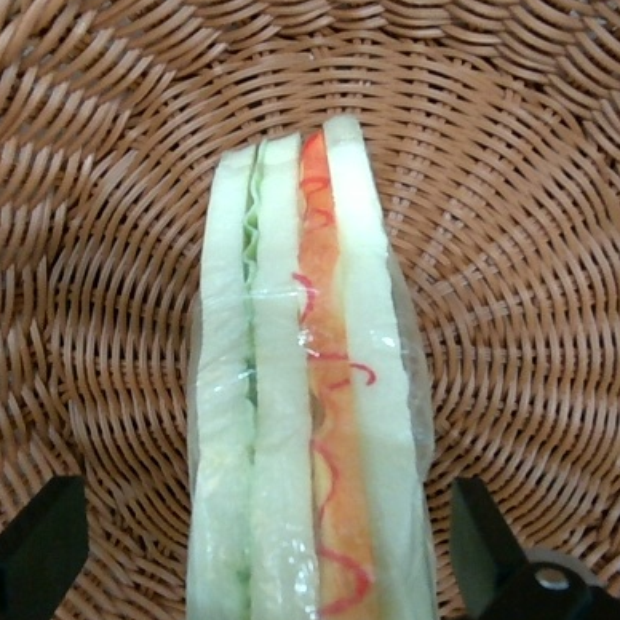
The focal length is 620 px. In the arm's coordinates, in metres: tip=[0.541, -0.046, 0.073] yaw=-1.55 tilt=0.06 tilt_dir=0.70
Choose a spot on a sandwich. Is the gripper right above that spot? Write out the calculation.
Sandwich: at (307, 409)
Where the gripper would land: (273, 487)
Gap right in the picture ≈ 0.012 m
Gap up in the picture ≈ 0.030 m
Picture right, in the arm's axes = (cos(yaw), sin(yaw)) = (cos(-1.55), sin(-1.55)) = (0.021, -1.000)
Picture up, in the arm's axes = (-sin(yaw), cos(yaw)) = (1.000, 0.021)
Move = gap right × picture right + gap up × picture up = 0.012 × (0.021, -1.000) + 0.030 × (1.000, 0.021) = (0.030, -0.011) m
Goal = tip + move = (0.541, -0.046) + (0.030, -0.011) = (0.571, -0.057) m
Distance to move = √(0.030² + (-0.011)²) = 0.032 m
Lined up (within 0.02 m)? 0.032 ≥ 0.02, so no
